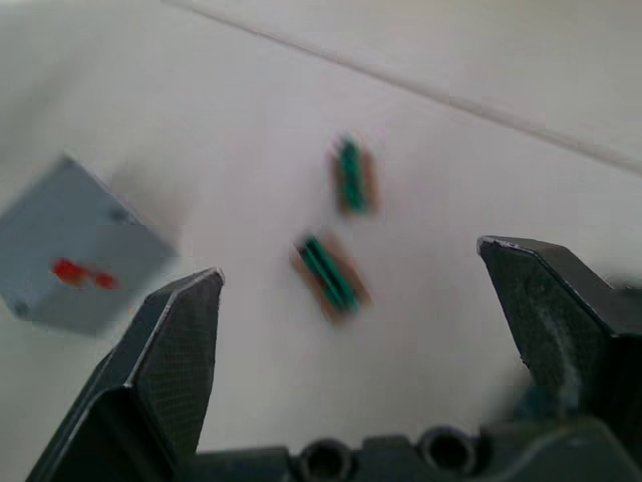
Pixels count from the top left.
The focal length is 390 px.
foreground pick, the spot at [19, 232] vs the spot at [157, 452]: The spot at [157, 452]
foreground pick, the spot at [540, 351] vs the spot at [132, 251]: The spot at [540, 351]
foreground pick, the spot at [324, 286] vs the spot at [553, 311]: The spot at [553, 311]
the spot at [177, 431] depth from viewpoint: 6.8 cm
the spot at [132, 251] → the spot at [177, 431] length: 17.0 cm
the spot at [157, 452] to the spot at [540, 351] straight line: 7.2 cm
